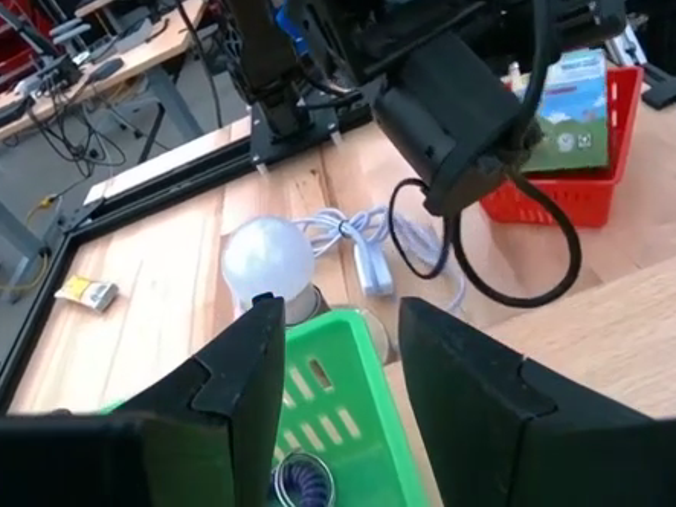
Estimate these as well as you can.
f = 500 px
Q1. I need to center on the red tray @ (x=579, y=188). Shift left or right? Tell me briefly.
A1. Should be right.

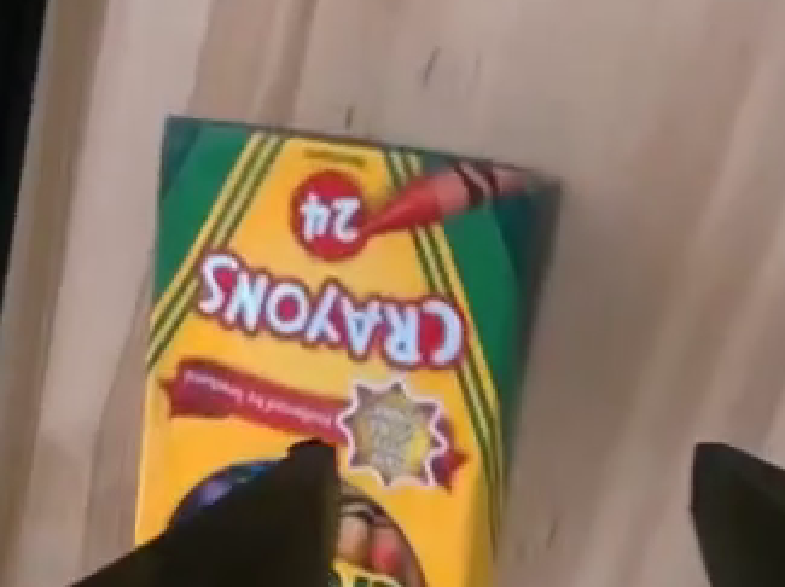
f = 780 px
Q2. I need to center on the yellow crayon box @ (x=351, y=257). Shift left or right? Tell me briefly.
A2. Should be left.

